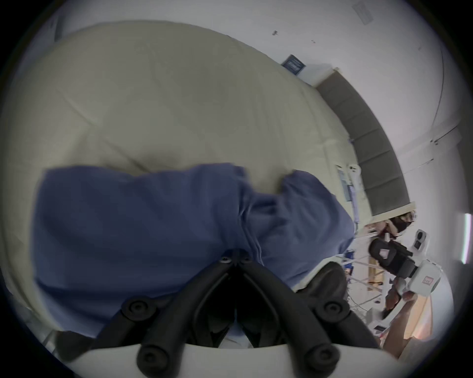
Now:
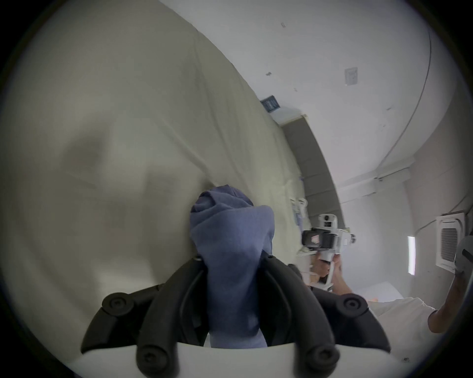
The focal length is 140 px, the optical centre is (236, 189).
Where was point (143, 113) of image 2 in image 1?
out of view
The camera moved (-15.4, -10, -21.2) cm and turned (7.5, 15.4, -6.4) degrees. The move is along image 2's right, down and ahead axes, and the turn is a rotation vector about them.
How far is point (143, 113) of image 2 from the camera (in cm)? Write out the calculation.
In image 1: out of view, so can't triangulate
Estimated depth ≈ 13.7 cm
